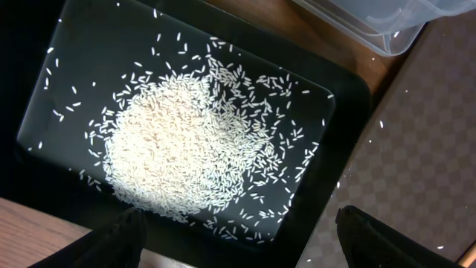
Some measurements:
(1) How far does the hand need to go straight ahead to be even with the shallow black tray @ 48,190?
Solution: 8.7 centimeters forward.
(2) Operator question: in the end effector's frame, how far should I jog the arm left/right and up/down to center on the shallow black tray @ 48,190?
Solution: It's 15.9 centimeters left and 5.7 centimeters down in the gripper's frame.
